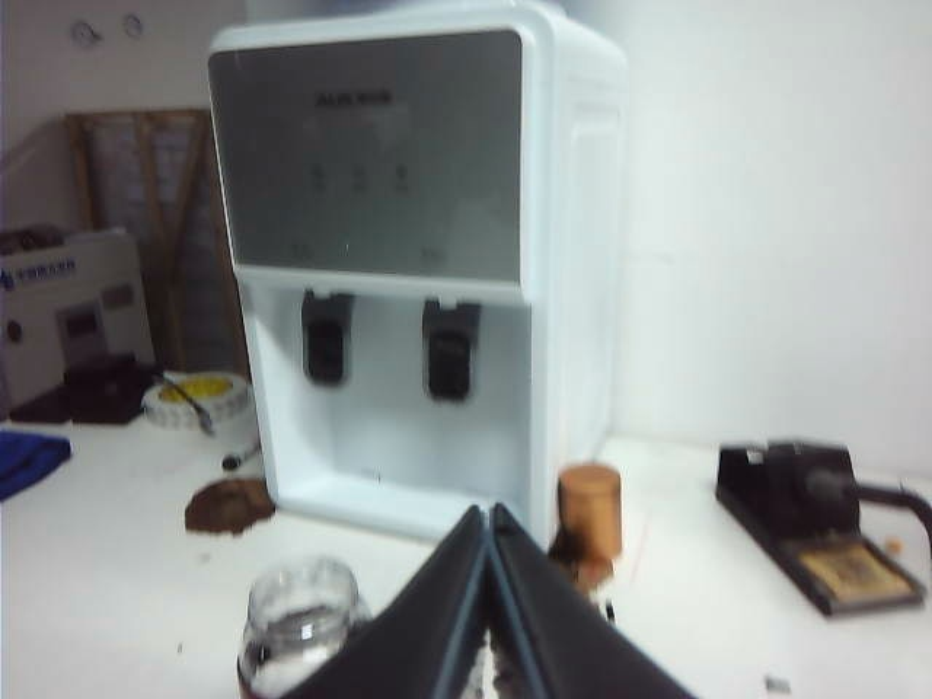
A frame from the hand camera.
The longest side of the copper cylinder is approximately 7.1 centimetres.
Edge to edge, the copper cylinder spans 4.5 centimetres.
The bottle sits 27.6 centimetres from the camera.
In camera coordinates, the dispenser has a depth of 43.2 centimetres.
The copper cylinder lies at roughly 49.1 centimetres from the camera.
